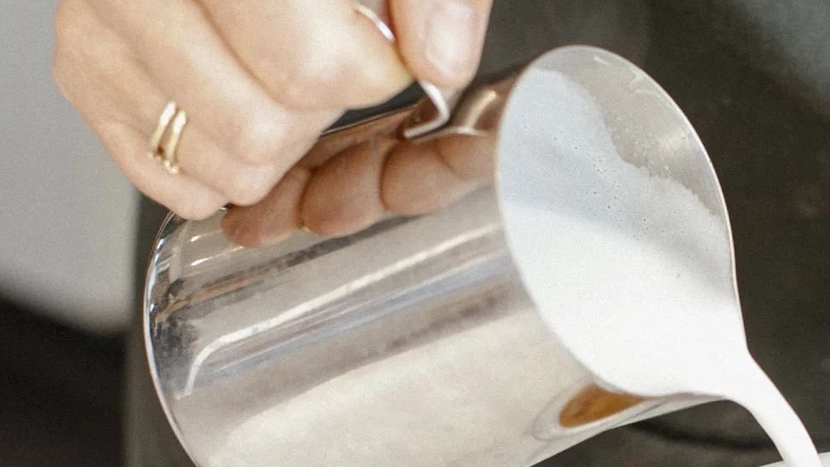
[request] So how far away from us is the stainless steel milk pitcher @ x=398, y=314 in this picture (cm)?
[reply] 51 centimetres
